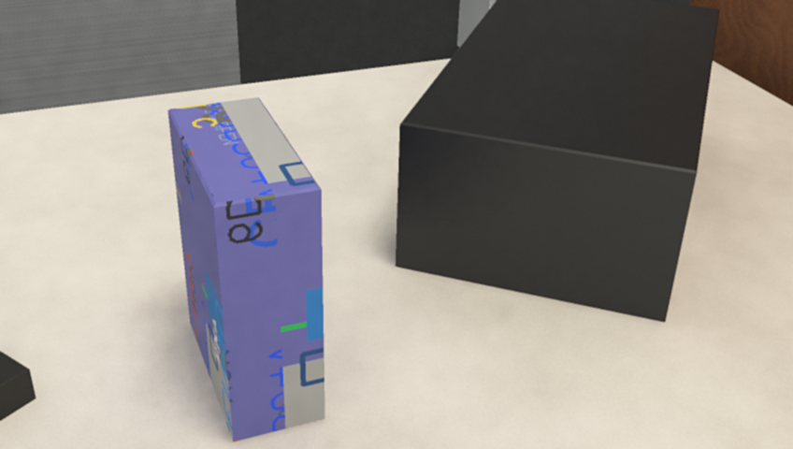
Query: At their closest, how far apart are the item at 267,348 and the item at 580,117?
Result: 56 mm
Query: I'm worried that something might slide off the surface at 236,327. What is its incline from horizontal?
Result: 90 deg
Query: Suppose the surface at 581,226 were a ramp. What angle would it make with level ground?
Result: 90 deg
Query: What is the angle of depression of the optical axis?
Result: 31 deg
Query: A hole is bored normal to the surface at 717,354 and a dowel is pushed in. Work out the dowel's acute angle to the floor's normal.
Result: 0 deg
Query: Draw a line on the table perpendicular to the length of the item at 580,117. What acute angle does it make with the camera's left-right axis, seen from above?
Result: 17 deg
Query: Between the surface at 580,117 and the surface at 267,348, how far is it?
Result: 155 mm
